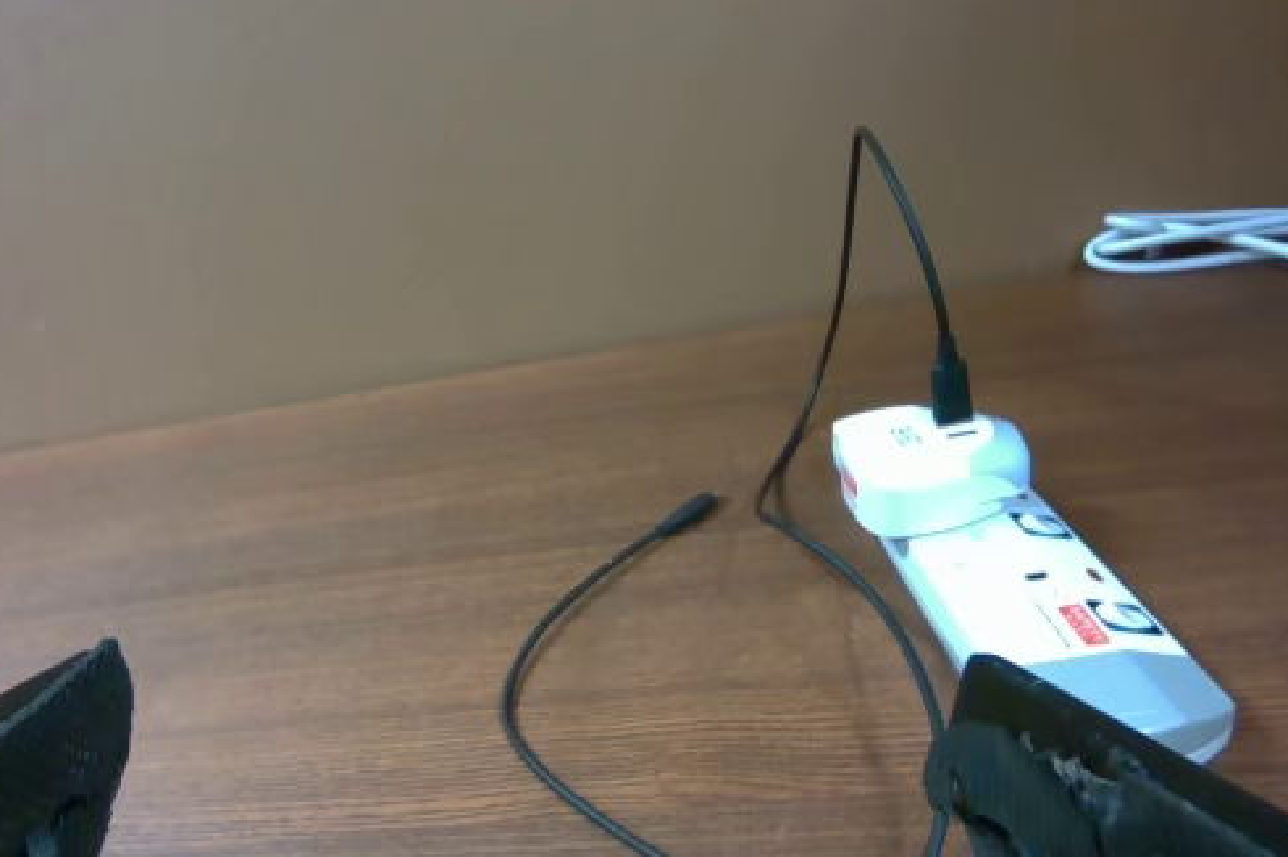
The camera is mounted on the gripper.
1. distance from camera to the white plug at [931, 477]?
around 33 cm
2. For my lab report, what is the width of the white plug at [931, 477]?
around 7 cm
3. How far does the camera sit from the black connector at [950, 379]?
around 34 cm
